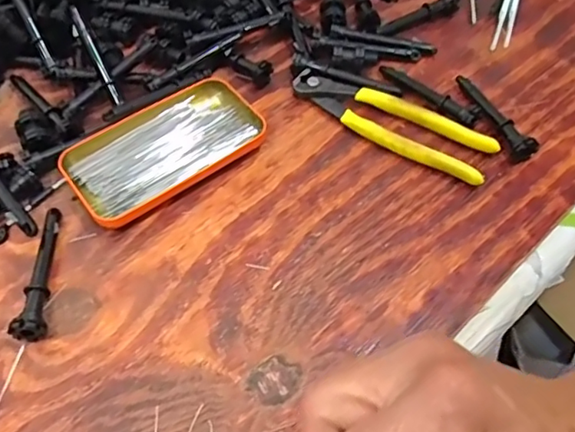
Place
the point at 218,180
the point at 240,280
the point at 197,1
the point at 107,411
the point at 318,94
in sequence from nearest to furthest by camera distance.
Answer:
the point at 107,411 < the point at 240,280 < the point at 218,180 < the point at 318,94 < the point at 197,1

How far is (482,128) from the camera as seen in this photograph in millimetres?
452

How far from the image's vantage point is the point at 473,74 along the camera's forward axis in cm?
49.0

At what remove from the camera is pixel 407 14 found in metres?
0.53

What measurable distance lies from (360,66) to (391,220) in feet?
0.51

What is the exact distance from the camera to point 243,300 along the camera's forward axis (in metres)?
0.36

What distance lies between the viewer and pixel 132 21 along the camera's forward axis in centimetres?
49.9

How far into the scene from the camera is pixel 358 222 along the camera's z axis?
40.2 cm

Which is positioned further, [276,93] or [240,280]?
[276,93]

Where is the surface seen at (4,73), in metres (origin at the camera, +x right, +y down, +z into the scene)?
(-0.245, -0.123, 0.485)

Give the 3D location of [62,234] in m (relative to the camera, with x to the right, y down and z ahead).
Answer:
(-0.157, 0.013, 0.391)

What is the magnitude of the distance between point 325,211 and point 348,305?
0.07 m

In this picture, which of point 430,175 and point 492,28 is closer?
point 430,175

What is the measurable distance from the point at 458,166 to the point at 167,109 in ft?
0.75

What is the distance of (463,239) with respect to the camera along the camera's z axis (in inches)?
15.54

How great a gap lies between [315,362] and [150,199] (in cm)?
16.3

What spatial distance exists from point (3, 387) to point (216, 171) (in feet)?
0.65

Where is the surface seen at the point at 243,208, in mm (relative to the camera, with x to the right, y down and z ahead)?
(-32, -5, 407)

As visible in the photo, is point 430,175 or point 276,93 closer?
point 430,175

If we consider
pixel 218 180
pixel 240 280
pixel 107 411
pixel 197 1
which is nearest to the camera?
pixel 107 411

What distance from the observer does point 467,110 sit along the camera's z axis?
441mm

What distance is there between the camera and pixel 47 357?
13.40 inches

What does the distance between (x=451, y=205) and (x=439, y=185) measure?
0.02 m
